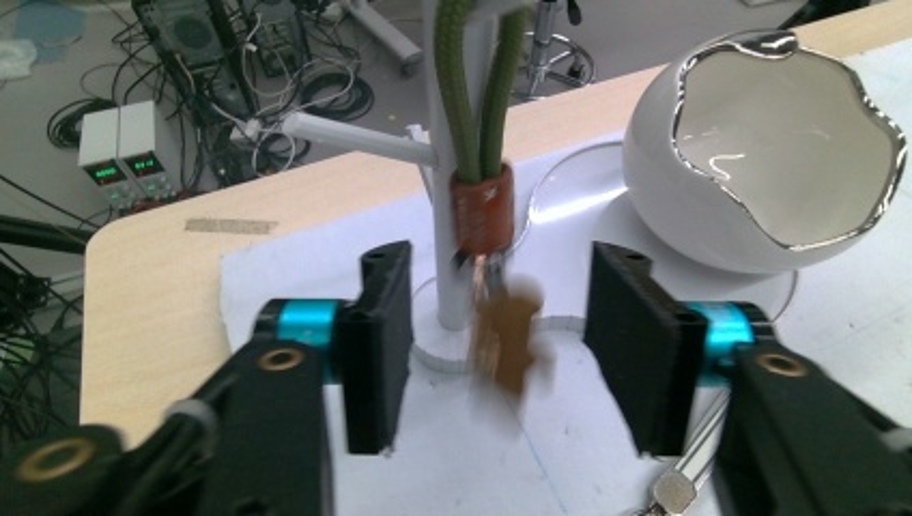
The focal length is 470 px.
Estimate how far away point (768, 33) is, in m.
0.24
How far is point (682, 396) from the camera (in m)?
0.08
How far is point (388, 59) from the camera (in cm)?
154.9
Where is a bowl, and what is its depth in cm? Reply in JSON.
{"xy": [764, 147], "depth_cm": 28.9}
